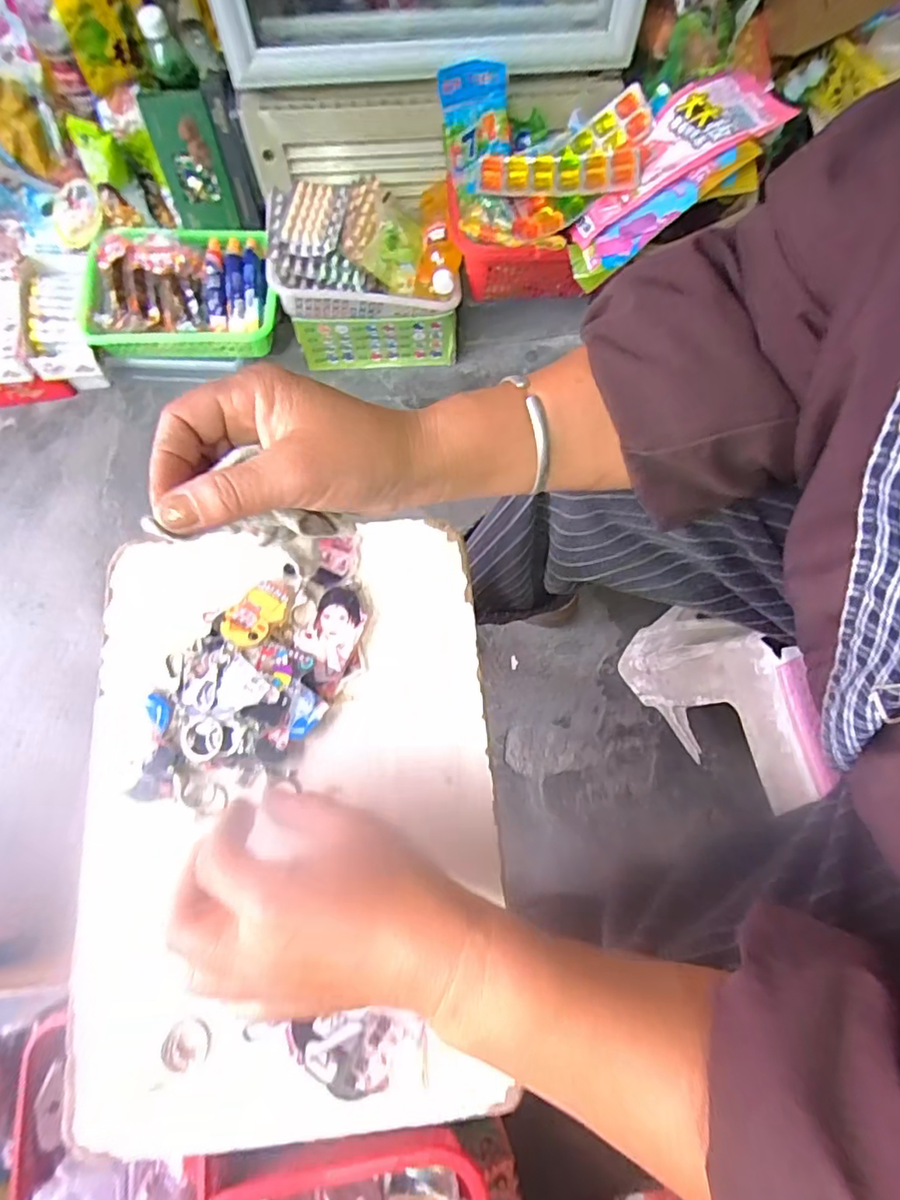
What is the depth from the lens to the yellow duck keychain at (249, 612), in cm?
34.3
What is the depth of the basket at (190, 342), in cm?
82.1
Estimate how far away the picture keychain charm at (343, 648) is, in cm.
34.9
